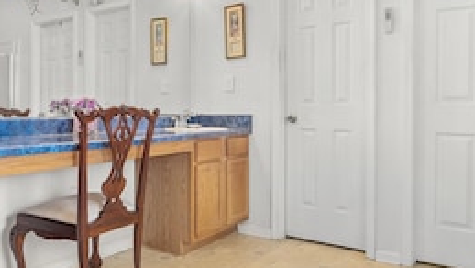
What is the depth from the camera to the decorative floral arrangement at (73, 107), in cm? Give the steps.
Edge pixels: (46, 109), (100, 105)
Physical span across the line of sight ≈ 32.3 cm
Span in the image = √((100 - 46)² + (109 - 105)²) = 54 px
Focal length ≈ 440 px
Distance = focal length × physical span / span in the image = 440 × 32.3 / 54 = 263.2 cm
